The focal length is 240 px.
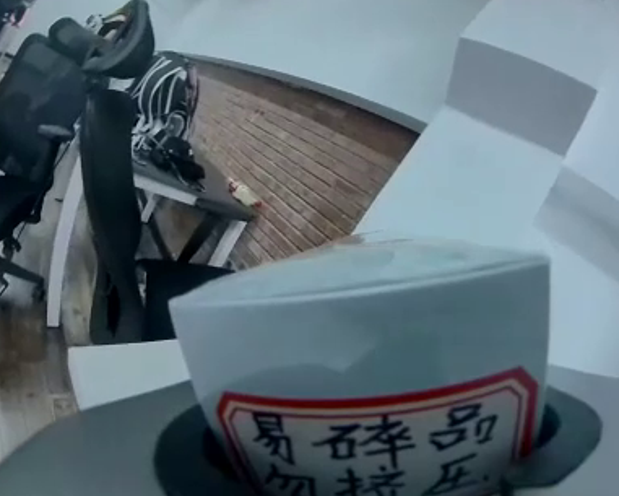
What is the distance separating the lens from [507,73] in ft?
1.365

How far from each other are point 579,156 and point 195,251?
4.620 feet

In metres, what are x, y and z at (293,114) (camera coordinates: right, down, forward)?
(-0.114, -0.718, 1.256)

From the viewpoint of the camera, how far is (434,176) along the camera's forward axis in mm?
612

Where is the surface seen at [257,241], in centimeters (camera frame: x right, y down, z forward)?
(-25.4, -3.1, 122.3)

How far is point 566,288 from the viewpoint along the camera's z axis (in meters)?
0.482

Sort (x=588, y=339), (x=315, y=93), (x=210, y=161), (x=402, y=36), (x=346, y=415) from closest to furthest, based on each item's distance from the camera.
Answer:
1. (x=346, y=415)
2. (x=588, y=339)
3. (x=402, y=36)
4. (x=315, y=93)
5. (x=210, y=161)

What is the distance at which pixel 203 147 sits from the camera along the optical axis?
5.599 ft

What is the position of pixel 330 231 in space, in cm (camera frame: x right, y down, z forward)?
(8.4, -6.7, 100.2)

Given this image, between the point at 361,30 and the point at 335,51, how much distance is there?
0.174m

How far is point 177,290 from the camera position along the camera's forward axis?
89.4 centimetres

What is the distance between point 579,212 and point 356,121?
970 millimetres

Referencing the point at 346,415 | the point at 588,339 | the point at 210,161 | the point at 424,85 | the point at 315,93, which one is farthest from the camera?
the point at 210,161

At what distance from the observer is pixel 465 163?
56.4 centimetres

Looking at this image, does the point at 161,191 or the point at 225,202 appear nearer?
the point at 161,191

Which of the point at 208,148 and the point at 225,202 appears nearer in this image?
the point at 225,202

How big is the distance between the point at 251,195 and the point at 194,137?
106.2 cm

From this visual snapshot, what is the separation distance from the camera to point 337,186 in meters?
1.021

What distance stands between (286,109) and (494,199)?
1.196 m

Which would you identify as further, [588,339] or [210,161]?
[210,161]

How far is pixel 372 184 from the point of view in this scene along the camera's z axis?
927mm

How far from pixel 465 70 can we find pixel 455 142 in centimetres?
22.2

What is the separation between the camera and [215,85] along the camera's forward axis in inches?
73.81
